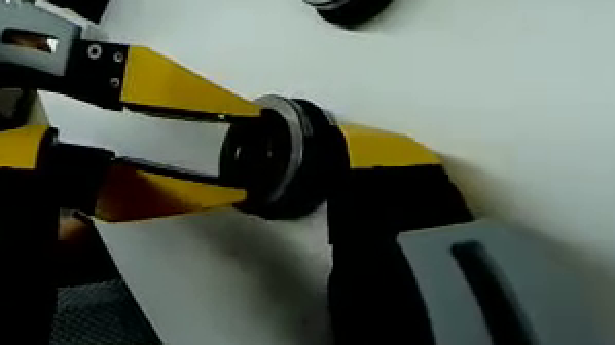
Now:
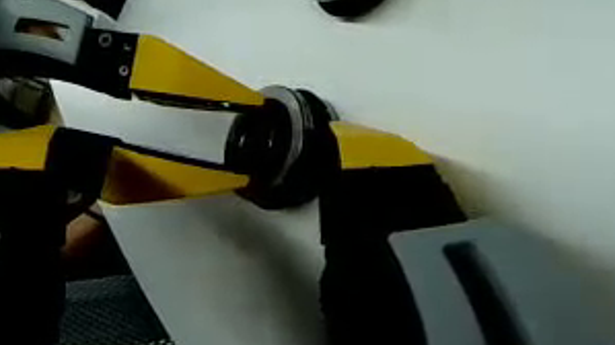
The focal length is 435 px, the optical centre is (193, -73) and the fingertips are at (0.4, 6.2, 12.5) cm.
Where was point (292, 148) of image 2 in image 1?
[291, 160]
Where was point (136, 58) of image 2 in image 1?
[127, 70]
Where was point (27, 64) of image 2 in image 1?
[15, 76]
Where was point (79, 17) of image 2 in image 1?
[67, 28]
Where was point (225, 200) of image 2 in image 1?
[221, 214]
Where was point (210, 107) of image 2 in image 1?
[204, 119]
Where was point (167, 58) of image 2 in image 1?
[159, 70]
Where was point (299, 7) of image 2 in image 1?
[297, 13]
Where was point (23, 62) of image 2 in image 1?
[10, 74]
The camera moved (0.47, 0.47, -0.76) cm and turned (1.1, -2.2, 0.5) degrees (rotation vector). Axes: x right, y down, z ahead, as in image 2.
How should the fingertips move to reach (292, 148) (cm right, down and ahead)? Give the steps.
In image 1: (291, 160)
Lens distortion: too large to triangulate
Estimated depth ≈ 11.6 cm
Right of the camera ≈ 3.0 cm
Down from the camera ≈ 6.6 cm
From the fingertips = (right, down, depth) − fingertips = (3.0, 6.6, 11.6) − (0.4, 6.2, 12.5) = (2.6, 0.4, -0.9) cm
Is that point where the fingertips would close? maybe
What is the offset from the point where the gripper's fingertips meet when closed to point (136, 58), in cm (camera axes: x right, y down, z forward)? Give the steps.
In image 1: (127, 70)
Lens distortion: small
Corrected for the turn = (127, 70) rotated by (-1.1, 2.2, -0.5) degrees = (145, 79)
Shift in y = 79 − 58 = 21 px
Pixels from centre = 79 − (-73) = 152 px
Depth = (focal length × move down − pixels from centre × move ahead) / shift = (435 × 0.47 − 152 × (-0.76)) / 21 = (204.45 − (-115.52)) / 21 = 319.97 / 21 = 15.2 cm
Right of the camera ≈ -2.1 cm
Down from the camera ≈ 4.8 cm
From the fingertips = (right, down, depth) − fingertips = (-2.1, 4.8, 15.2) − (0.4, 6.2, 12.5) = (-2.5, -1.4, 2.7) cm
Is that point where the fingertips would close? no
